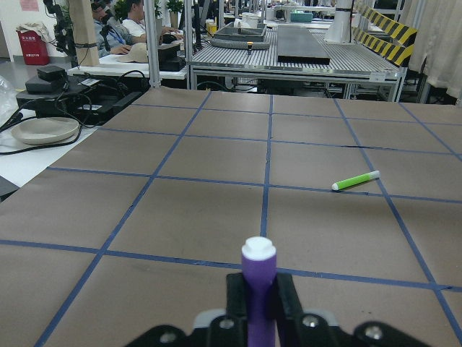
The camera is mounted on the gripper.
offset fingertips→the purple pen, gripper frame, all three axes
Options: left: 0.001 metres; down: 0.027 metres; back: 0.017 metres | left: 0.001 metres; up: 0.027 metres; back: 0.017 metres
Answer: left: 0.001 metres; up: 0.027 metres; back: 0.017 metres
